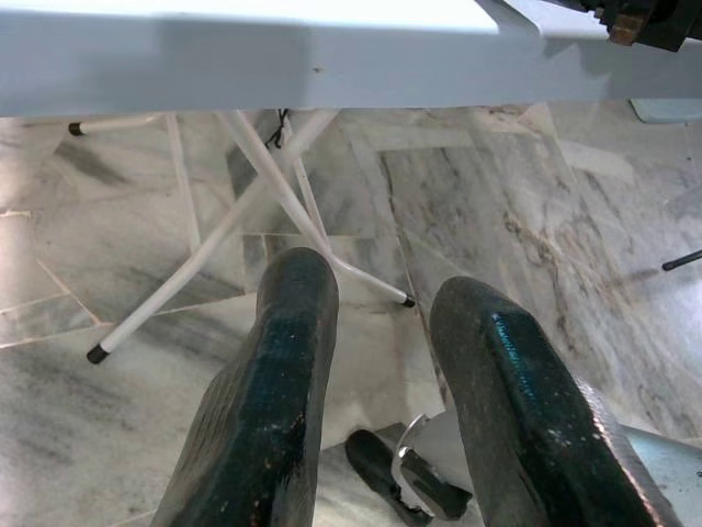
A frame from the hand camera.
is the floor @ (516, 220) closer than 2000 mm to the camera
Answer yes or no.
Yes
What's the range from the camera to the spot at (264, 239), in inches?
34.9 in
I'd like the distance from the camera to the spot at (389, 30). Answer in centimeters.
14.7 cm
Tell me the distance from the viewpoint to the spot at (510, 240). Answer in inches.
43.9 in
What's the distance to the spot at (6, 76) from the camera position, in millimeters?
119 mm
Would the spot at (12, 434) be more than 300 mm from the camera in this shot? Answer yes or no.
Yes
